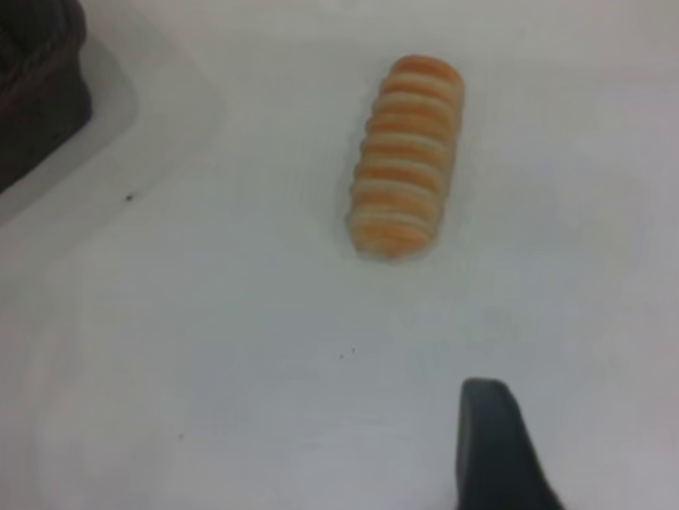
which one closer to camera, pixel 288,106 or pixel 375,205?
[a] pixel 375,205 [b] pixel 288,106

a

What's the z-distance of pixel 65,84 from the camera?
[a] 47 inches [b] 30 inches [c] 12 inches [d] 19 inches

d

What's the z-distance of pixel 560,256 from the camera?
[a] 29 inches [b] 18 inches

b

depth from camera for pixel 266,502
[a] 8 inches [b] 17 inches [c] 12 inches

b

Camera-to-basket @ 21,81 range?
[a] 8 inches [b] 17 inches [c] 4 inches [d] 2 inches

b

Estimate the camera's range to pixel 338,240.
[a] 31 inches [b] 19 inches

b

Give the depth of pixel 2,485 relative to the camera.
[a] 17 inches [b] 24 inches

a

